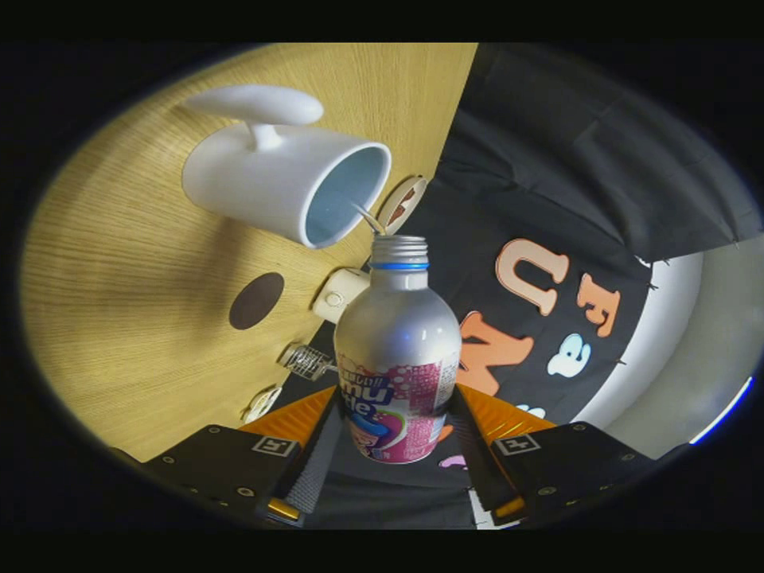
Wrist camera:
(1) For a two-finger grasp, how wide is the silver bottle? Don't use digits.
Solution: sixty millimetres
